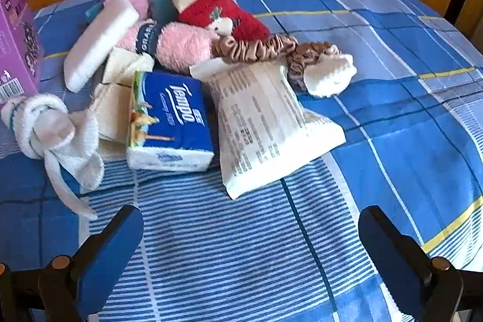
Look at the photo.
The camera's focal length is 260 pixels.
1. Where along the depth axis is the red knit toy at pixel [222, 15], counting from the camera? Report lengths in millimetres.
About 247 millimetres.
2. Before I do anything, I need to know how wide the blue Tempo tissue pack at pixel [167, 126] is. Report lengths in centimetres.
About 5.2 centimetres.
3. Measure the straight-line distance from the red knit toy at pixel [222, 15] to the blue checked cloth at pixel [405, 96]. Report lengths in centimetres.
About 20.9 centimetres.
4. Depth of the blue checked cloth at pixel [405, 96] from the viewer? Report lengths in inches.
About 9.5 inches.
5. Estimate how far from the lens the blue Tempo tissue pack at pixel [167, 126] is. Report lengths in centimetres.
About 15.9 centimetres.
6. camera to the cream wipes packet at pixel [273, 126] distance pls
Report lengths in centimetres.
About 16.4 centimetres.
